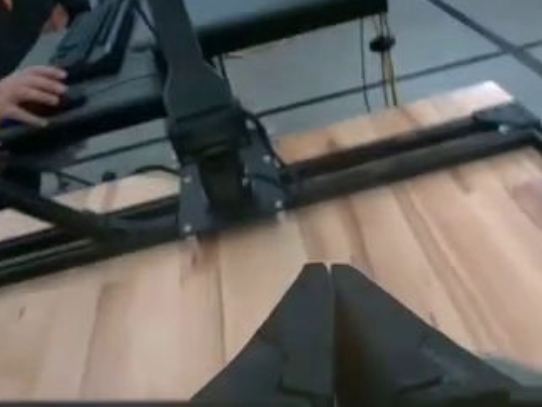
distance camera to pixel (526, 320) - 0.45 meters.
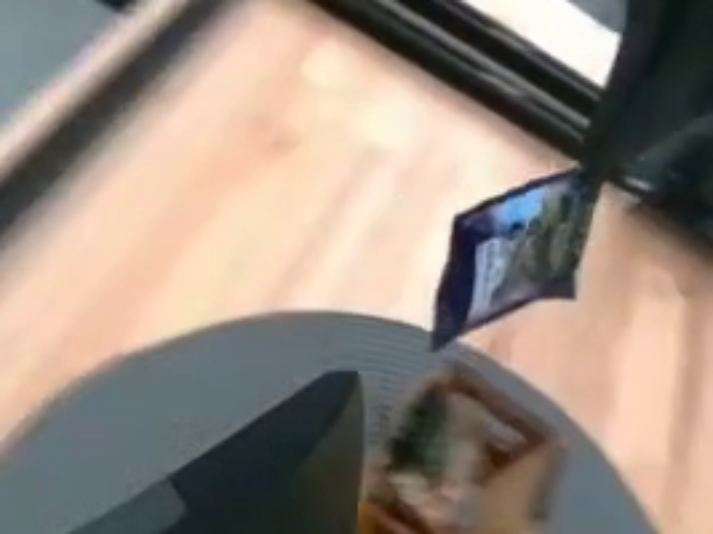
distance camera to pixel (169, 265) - 0.47 meters.
